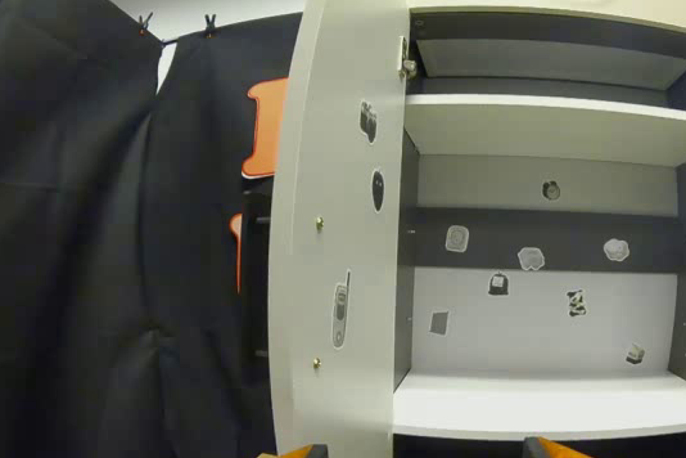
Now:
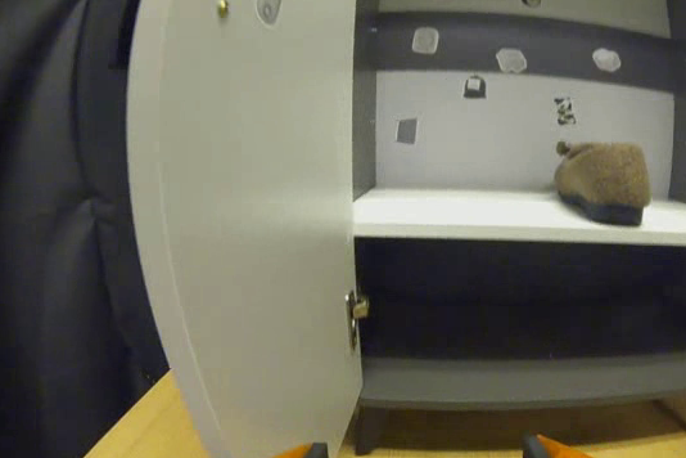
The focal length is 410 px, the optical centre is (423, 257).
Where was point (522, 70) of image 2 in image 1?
[540, 267]
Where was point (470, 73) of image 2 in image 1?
[495, 271]
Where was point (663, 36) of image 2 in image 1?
[670, 215]
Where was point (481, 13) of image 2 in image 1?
[506, 209]
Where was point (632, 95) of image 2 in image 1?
[638, 281]
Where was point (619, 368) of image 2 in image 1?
out of view
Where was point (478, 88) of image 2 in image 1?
[501, 285]
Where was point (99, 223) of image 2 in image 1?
[160, 353]
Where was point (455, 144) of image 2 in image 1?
[480, 336]
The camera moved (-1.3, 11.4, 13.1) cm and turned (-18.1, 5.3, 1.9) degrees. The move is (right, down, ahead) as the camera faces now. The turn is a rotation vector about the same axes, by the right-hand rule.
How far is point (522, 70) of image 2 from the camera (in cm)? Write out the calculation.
Match in image 1: (540, 267)
Lens distortion: too large to triangulate
Depth ≈ 57.3 cm
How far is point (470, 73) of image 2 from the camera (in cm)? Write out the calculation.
Match in image 1: (495, 271)
Lens distortion: too large to triangulate
Depth ≈ 57.8 cm
